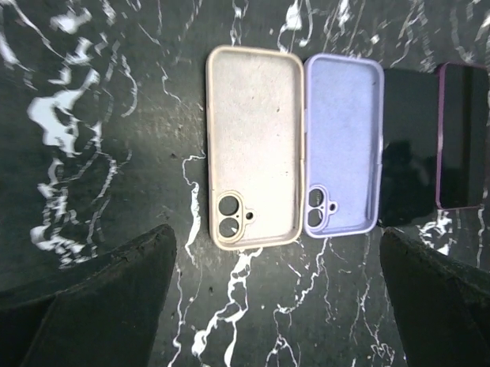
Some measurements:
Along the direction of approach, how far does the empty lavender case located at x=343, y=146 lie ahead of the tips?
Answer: 13.9 centimeters in the pointing direction.
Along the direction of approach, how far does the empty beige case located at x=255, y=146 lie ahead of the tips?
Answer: 11.7 centimeters in the pointing direction.
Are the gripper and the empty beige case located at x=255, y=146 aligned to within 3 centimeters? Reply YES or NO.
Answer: NO
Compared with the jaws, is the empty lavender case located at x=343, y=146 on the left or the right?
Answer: I'd say right.
